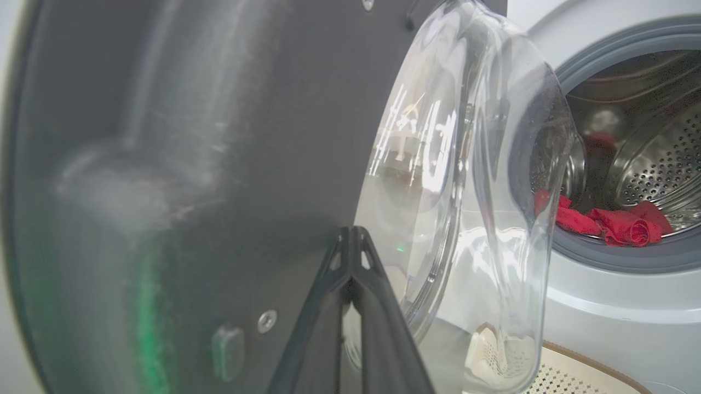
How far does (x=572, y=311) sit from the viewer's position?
43.9cm

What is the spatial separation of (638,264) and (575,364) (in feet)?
0.68

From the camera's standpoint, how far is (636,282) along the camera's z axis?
38.2cm

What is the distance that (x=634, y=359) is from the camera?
40.9 cm

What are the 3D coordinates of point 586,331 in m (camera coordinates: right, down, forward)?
(0.407, 0.207, 0.436)

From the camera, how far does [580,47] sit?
31.7cm

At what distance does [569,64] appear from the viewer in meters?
0.33

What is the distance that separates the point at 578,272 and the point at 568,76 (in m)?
0.31

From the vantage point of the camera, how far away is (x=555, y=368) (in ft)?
1.55

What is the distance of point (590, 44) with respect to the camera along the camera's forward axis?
0.31m

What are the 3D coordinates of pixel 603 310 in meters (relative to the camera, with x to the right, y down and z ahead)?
(0.415, 0.162, 0.413)

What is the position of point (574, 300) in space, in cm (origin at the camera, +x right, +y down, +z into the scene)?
(38.0, 15.1, 43.3)

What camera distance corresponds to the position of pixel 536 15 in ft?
1.01

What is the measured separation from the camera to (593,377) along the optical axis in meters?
0.43
